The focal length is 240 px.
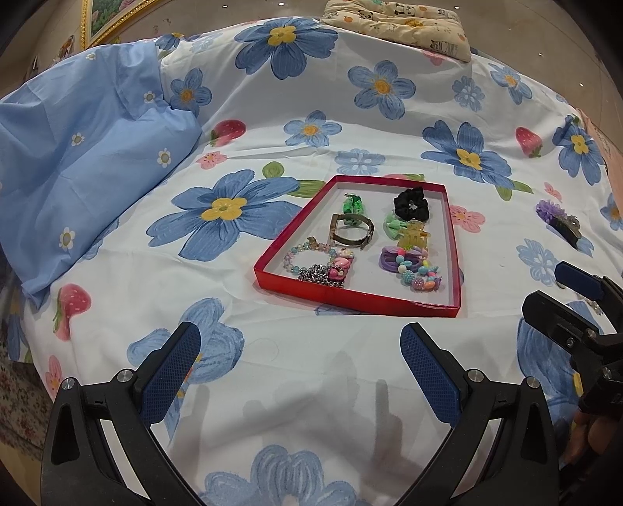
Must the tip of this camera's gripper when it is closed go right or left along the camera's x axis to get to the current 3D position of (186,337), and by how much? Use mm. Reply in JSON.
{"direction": "left", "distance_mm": 49}

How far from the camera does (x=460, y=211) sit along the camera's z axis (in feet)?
1.122

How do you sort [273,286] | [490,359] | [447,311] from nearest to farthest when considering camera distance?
[490,359] < [447,311] < [273,286]

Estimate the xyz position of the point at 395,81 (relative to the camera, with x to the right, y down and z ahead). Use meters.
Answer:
(0.249, -0.456, 0.469)

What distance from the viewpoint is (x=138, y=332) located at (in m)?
0.206

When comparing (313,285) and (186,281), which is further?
(186,281)

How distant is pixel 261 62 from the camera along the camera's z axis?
0.481 m

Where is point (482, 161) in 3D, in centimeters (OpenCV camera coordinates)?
(48.8, -25.3, 47.0)

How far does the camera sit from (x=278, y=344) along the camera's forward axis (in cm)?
15.3

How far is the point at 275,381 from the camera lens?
132mm

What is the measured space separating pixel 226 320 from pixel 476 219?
389 mm

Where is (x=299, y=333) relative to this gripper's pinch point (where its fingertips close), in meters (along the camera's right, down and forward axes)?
(-0.001, 0.019, 0.031)

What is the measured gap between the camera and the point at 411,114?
0.500 meters

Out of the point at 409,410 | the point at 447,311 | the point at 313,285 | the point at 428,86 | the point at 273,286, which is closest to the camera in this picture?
the point at 409,410

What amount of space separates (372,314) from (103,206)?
1.750 ft

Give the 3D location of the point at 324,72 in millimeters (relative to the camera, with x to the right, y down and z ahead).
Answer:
(61, -466, 478)

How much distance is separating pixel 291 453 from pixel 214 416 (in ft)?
0.172

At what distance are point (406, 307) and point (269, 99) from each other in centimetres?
61.0

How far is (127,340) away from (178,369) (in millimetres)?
179

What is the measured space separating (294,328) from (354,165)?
438 millimetres

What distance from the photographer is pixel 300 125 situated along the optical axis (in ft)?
1.846

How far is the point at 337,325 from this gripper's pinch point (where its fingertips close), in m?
0.048

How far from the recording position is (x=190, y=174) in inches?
20.40

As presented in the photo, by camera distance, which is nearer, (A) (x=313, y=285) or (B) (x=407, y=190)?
(A) (x=313, y=285)

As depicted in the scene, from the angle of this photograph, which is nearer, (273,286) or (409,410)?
(409,410)

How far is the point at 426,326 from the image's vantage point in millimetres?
162

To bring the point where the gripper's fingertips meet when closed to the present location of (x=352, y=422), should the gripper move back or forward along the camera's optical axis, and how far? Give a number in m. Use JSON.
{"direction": "back", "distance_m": 0.019}
